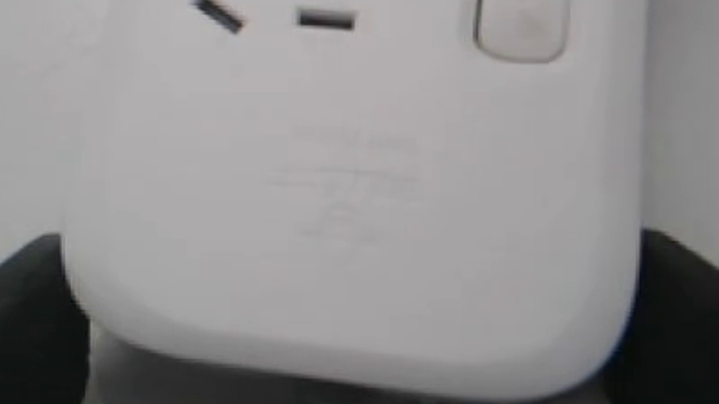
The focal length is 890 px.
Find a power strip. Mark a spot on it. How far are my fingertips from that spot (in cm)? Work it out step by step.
Where the fingertips would meet: at (354, 333), depth ~ 12.0 cm
Power strip: at (359, 173), depth ~ 9.9 cm
Ahead = object depth - fingertip depth = 9.9 - 12.0 = -2.1 cm
Right of the fingertips ~ 0.0 cm
Down from the fingertips ~ -2.3 cm
Total distance = sqrt(ahead**2 + right**2 + down**2) = sqrt((-2.1)**2 + 0.0**2 + (-2.3)**2) = 3.1 cm
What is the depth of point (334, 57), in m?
0.104
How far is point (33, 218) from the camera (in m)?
0.138
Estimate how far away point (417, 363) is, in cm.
9.2
